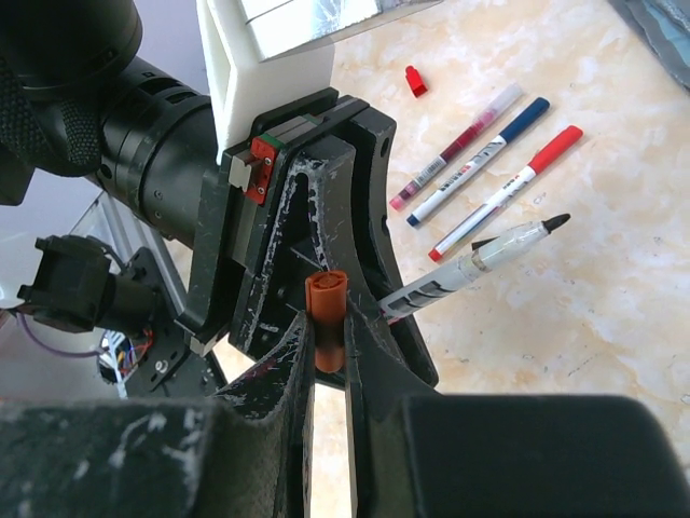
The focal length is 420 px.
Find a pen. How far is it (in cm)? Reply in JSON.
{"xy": [571, 134], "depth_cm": 30.4}
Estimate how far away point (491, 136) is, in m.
0.351
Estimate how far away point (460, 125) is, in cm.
37.0
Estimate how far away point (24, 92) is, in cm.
13.3
